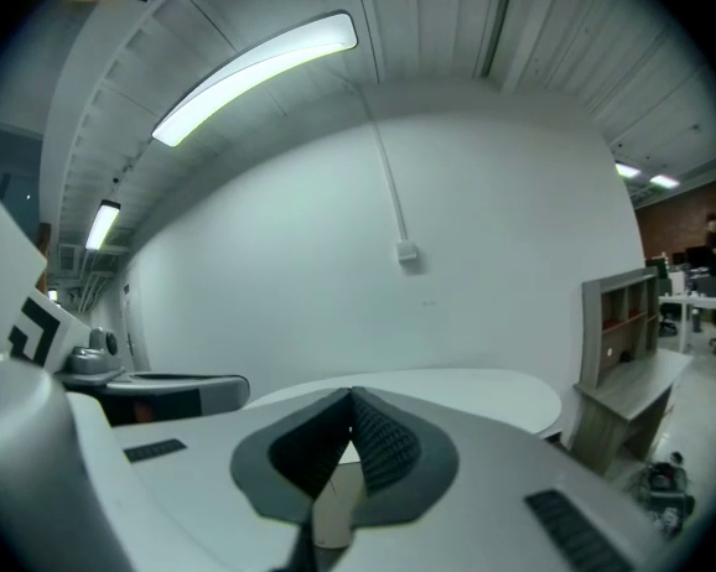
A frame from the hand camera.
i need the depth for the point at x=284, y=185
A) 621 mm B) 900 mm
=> B
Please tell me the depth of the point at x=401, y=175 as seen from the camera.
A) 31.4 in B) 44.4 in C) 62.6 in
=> A
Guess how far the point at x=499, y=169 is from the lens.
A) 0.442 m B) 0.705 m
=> B
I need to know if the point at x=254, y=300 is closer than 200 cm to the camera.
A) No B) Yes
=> B
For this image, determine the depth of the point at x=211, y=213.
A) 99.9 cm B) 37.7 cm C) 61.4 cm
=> A
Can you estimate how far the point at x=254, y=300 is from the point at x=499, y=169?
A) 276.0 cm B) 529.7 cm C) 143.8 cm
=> C
